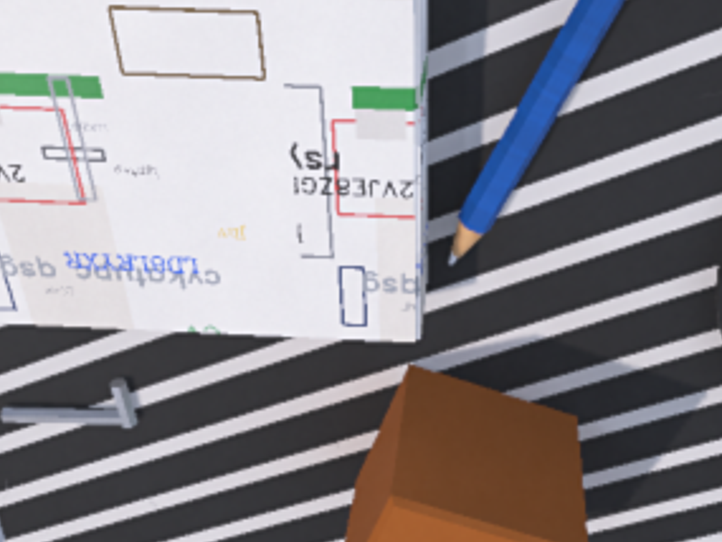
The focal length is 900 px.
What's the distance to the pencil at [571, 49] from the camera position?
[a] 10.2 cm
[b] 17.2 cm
b
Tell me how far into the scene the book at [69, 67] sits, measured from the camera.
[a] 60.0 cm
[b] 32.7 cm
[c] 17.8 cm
c
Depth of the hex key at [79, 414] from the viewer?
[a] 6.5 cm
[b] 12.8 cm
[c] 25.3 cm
c
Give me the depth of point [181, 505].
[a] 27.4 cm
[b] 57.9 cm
a
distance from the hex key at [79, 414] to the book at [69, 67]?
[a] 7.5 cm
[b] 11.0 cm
b
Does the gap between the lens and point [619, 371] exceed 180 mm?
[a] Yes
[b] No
a
